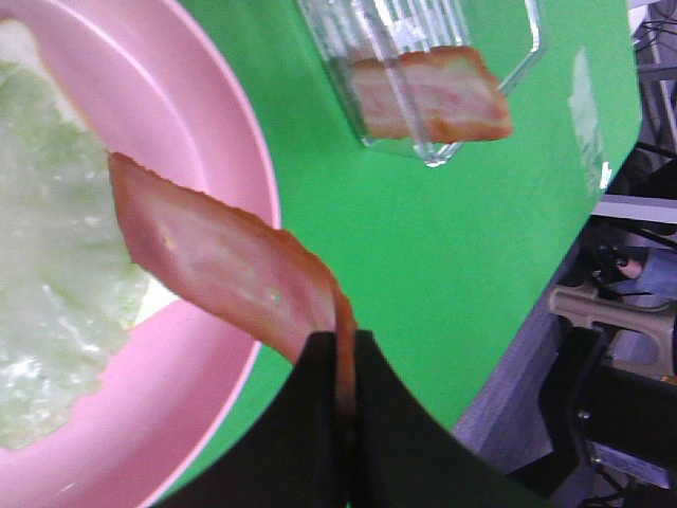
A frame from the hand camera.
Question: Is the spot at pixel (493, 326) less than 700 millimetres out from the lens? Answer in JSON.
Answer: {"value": true}

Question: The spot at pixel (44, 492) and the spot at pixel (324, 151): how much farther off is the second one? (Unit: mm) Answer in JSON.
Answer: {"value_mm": 90}

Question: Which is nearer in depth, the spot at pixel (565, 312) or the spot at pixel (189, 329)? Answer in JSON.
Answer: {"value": "spot at pixel (189, 329)"}

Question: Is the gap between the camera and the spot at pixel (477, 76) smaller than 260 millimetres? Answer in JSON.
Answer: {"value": true}

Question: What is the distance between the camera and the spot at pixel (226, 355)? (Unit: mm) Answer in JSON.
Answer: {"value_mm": 214}

